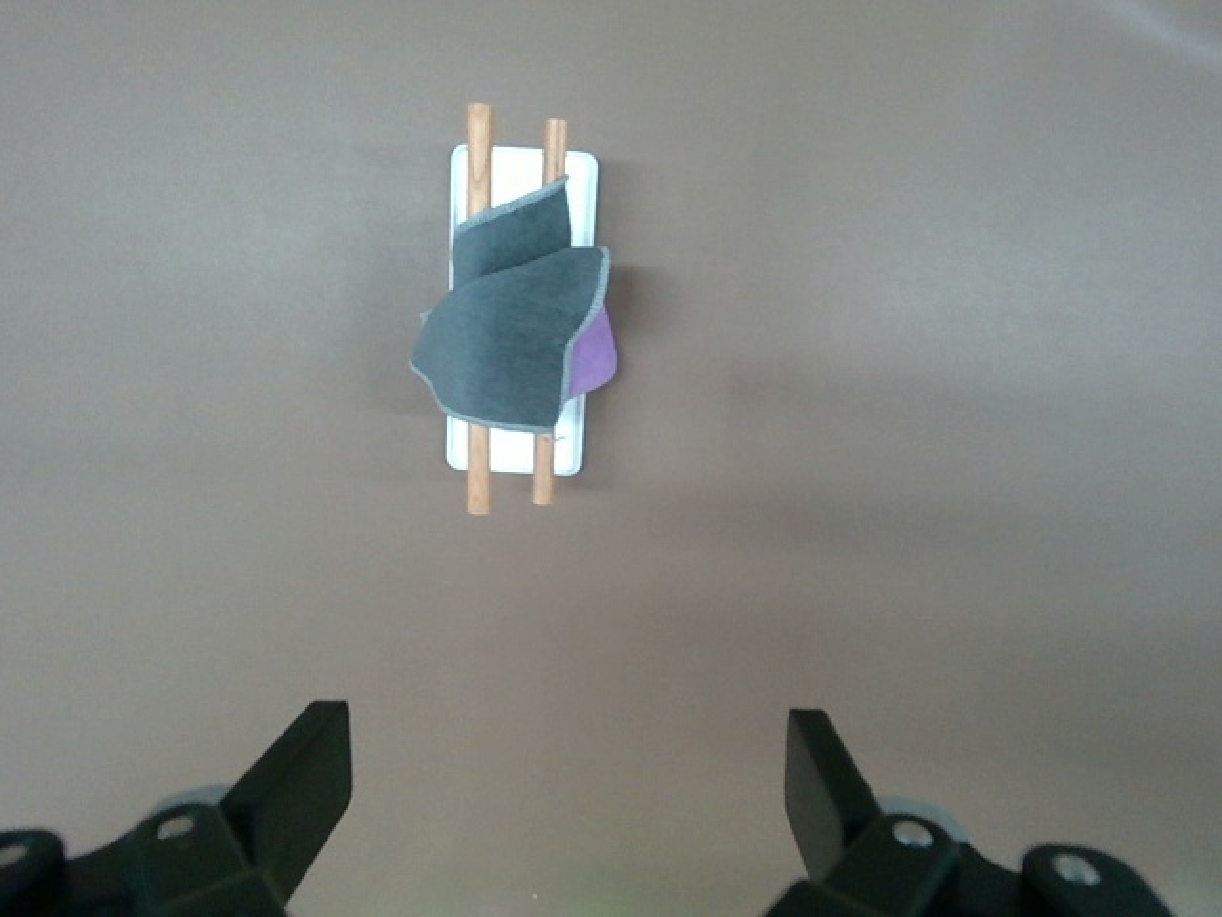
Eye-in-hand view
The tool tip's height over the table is 42.8 centimetres.
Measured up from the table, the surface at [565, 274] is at 12.0 centimetres.
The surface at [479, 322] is 13.4 centimetres above the table.
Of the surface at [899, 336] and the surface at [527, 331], the surface at [899, 336] is lower.
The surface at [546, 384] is 11.5 centimetres above the table.
